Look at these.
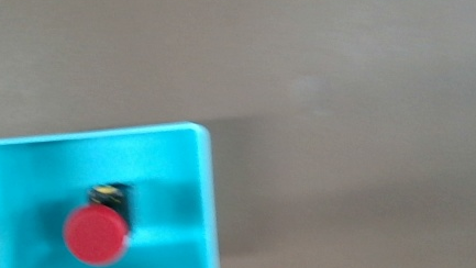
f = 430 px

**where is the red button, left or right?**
left

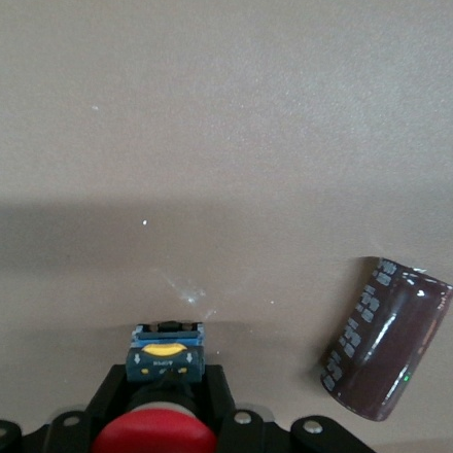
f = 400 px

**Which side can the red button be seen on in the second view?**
left

